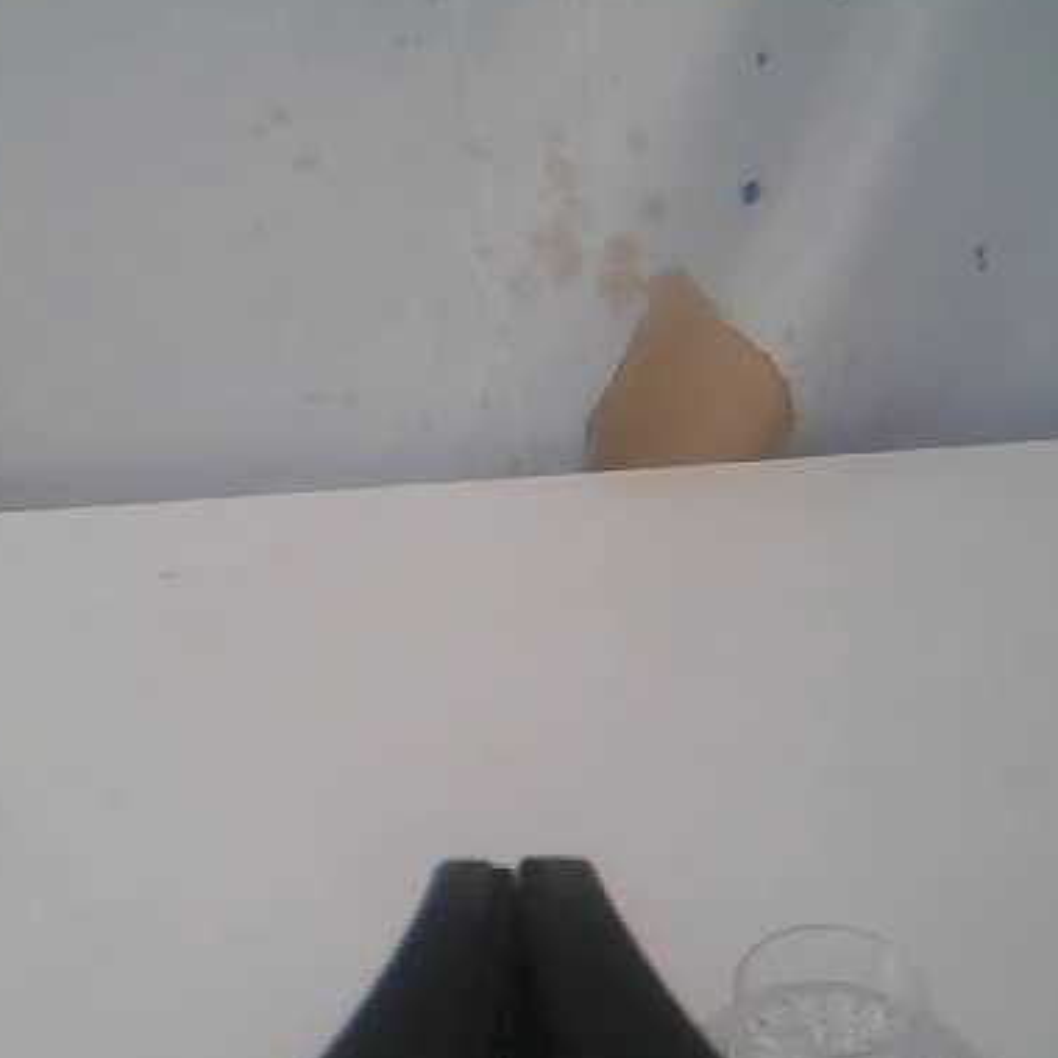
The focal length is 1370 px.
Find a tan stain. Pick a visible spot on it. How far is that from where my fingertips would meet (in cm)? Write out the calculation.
Where the fingertips would meet: at (506, 935), depth ≈ 12.0 cm
Tan stain: at (694, 396), depth ≈ 69.8 cm
Ahead = object depth − fingertip depth = 69.8 − 12.0 = 57.8 cm
Right of the fingertips ≈ 10.4 cm
Down from the fingertips ≈ -12.0 cm
Distance = √(ahead² + right² + down²) = √(57.8² + 10.4² + (-12.0)²) = 59.9 cm
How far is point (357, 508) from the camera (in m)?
0.692
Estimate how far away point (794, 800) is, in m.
0.450
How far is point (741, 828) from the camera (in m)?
0.440
